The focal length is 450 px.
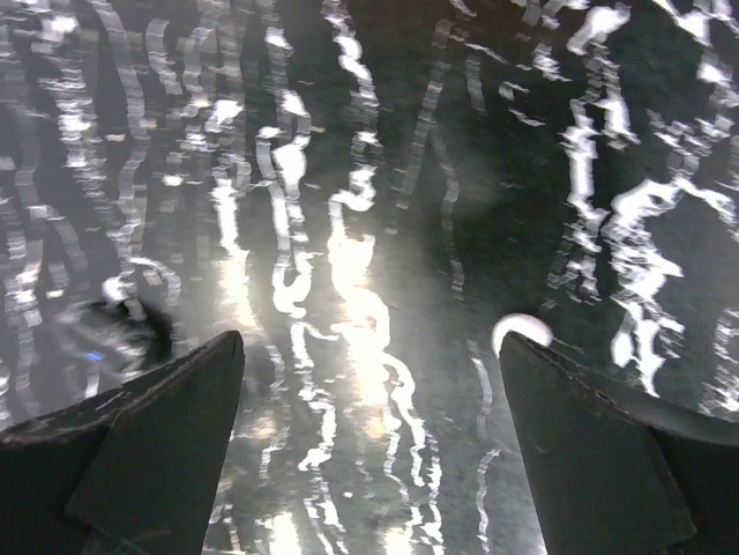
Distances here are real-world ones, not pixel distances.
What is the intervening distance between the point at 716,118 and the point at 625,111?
0.034 meters

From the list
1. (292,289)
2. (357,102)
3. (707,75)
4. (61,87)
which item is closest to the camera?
(707,75)

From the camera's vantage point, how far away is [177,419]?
10.0 centimetres

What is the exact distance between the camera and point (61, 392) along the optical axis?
0.337 m

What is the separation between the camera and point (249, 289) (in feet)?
0.881

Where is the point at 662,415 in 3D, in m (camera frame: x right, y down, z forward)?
(0.050, 0.023, 0.078)

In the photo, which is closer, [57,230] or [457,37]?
[457,37]

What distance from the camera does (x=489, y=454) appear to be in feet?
0.799

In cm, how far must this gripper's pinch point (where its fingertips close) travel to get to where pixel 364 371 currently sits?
11.2

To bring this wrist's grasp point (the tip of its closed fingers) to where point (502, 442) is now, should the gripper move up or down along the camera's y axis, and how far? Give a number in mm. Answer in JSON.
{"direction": "down", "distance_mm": 66}

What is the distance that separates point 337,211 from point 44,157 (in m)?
0.212

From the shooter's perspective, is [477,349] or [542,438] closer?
[542,438]

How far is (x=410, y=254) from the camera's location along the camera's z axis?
9.25 inches

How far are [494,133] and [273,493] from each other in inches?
10.03

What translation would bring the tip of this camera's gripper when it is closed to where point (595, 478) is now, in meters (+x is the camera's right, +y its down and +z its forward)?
(0.044, 0.018, -0.064)

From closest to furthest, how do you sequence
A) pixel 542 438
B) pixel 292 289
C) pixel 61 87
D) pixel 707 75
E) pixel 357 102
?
pixel 542 438 → pixel 707 75 → pixel 357 102 → pixel 292 289 → pixel 61 87

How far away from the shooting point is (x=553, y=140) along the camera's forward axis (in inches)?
8.04

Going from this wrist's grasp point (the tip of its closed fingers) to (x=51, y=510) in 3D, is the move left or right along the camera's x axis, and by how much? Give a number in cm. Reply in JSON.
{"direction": "left", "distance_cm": 4.3}

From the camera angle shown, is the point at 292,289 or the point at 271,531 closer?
the point at 292,289

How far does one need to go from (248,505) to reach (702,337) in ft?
0.929

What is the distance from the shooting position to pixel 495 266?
0.731 feet

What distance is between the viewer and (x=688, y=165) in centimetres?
19.0

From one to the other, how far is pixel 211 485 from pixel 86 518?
54 millimetres

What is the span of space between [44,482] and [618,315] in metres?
0.218

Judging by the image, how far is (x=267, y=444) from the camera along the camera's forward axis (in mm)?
288

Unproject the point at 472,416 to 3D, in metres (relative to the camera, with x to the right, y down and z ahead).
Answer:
(0.053, 0.072, 0.242)

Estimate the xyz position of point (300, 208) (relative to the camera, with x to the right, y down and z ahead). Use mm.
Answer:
(-40, -40, 249)
